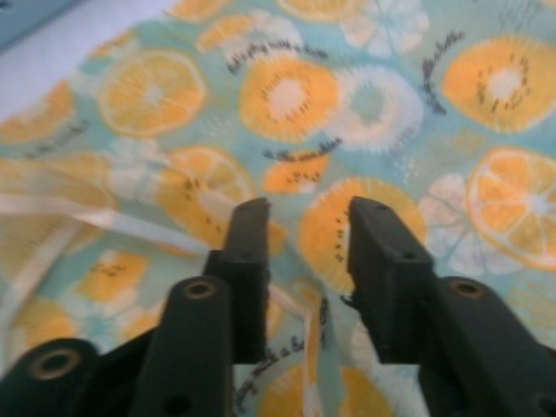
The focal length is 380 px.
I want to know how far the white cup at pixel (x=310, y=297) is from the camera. I can't tell, because I don't see any white cup.
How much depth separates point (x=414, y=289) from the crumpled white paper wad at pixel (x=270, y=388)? The camera can't see the crumpled white paper wad from here.
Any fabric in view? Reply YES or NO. YES.
